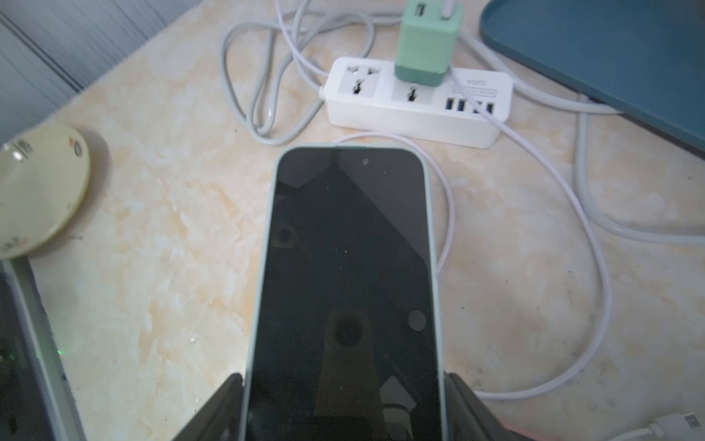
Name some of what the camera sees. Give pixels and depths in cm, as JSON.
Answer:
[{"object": "phone", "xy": [347, 276], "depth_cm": 8.9}]

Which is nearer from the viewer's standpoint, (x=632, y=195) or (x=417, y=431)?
(x=417, y=431)

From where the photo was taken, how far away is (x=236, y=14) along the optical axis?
1.090 ft

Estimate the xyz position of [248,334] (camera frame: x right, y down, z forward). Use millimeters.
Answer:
(-86, 88, 201)

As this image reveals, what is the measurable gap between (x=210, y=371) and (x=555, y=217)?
29.8 cm

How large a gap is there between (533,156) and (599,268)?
9.3cm

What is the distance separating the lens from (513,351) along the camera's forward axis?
0.579 feet

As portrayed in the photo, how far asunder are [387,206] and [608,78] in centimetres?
24.9

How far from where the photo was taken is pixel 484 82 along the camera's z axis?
0.705 ft

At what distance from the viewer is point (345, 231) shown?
0.316 ft

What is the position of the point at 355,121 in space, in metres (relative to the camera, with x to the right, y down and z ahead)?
(0.002, -0.085, 0.240)

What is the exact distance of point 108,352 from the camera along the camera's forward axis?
0.695ft

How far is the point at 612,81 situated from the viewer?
0.218 metres

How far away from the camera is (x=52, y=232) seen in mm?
246

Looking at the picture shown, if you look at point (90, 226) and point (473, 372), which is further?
point (90, 226)

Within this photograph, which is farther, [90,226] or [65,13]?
[65,13]

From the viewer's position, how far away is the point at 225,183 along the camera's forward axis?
9.93 inches

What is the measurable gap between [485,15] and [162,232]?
0.374 m
